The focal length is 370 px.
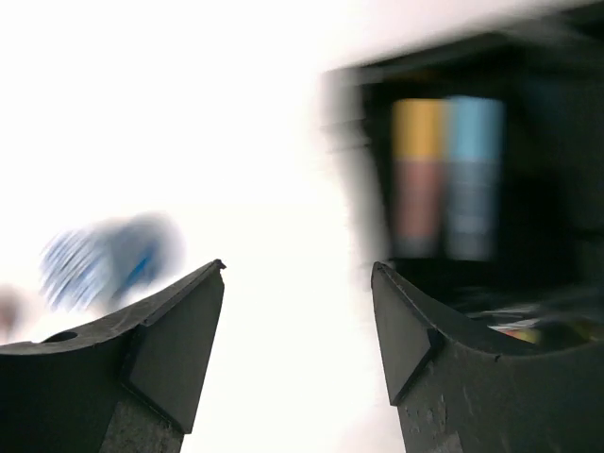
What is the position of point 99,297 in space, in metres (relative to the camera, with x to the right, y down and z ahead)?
(-0.164, 0.057, 0.285)

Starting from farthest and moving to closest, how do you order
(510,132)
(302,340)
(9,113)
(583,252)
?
(9,113), (302,340), (510,132), (583,252)

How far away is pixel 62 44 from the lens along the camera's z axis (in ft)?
1.169

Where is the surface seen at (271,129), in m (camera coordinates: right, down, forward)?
(-0.033, -0.080, 0.314)

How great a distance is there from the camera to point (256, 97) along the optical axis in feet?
1.035

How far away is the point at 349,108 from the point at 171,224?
0.193 meters

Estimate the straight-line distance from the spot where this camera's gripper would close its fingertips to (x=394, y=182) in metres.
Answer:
0.142

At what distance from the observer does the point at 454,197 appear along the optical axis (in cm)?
25.1

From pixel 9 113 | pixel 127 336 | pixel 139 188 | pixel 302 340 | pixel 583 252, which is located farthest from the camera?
pixel 9 113

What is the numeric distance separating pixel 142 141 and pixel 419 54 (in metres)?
0.252

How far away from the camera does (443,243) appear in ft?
0.828

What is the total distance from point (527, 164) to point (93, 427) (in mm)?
242

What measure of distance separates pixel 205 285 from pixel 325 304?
0.198m

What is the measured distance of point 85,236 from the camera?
0.966ft

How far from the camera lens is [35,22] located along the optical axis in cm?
36.2

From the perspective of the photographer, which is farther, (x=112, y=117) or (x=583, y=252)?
(x=112, y=117)

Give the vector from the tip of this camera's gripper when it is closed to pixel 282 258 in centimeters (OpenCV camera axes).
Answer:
(-1.8, 1.0, 17.0)

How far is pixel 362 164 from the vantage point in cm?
29.8

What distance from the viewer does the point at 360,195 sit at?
0.301 metres

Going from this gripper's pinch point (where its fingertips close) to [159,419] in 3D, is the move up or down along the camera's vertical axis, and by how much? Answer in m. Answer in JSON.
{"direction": "down", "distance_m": 0.029}

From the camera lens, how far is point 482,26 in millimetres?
241

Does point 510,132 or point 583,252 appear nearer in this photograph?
point 583,252

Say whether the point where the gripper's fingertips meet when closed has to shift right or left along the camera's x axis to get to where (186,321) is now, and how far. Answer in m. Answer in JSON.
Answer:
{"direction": "left", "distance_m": 0.030}

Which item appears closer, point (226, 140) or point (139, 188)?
point (226, 140)

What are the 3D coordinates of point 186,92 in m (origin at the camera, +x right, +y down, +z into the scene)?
(-0.111, -0.118, 0.330)

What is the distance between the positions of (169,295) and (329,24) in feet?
0.886

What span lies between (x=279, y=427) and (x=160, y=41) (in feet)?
1.198
